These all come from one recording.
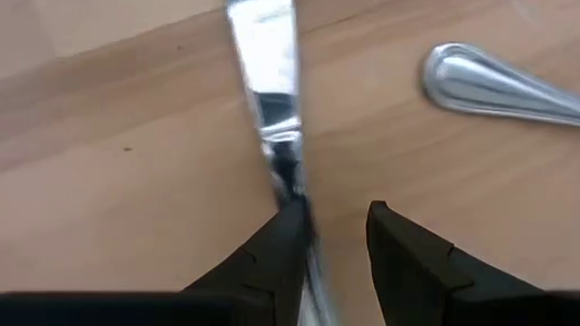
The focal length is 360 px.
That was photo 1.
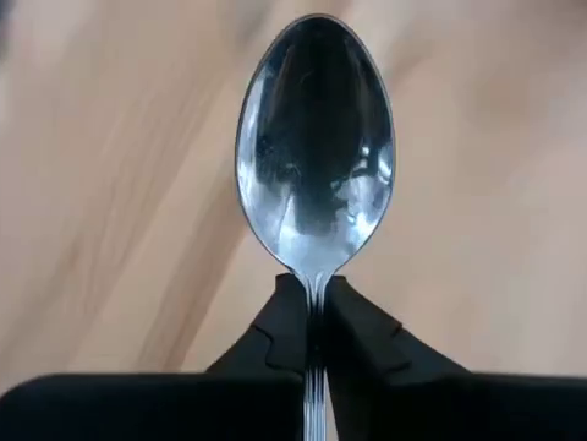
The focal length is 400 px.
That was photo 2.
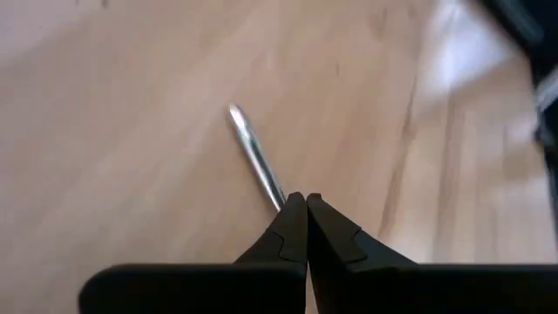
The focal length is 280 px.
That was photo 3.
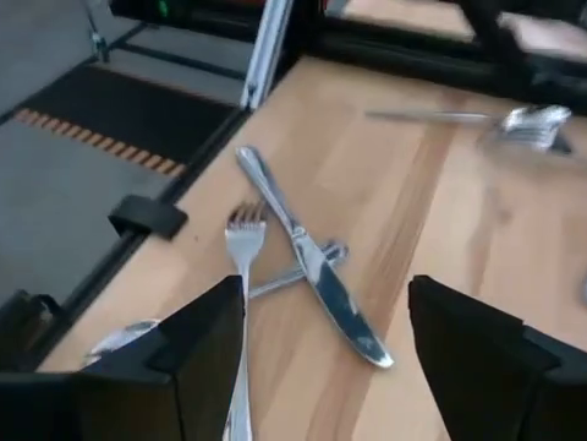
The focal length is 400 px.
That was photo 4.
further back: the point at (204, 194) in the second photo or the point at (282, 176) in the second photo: The point at (204, 194) in the second photo
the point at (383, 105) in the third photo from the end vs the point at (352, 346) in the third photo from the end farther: The point at (383, 105) in the third photo from the end
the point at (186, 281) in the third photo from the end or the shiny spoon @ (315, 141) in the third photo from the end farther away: The point at (186, 281) in the third photo from the end
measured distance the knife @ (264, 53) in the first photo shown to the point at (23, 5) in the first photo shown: 2.7 in
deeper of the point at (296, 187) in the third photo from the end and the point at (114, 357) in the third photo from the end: The point at (114, 357) in the third photo from the end
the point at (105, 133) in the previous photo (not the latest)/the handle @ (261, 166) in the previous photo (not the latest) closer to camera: The point at (105, 133) in the previous photo (not the latest)
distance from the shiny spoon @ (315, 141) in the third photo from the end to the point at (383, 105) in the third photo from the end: 0.9 in
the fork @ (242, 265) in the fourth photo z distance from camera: 11.1 in
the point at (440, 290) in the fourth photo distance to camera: 3.8 in
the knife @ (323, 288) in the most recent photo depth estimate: 10.3 in
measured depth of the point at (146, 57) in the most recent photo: 77.1 in
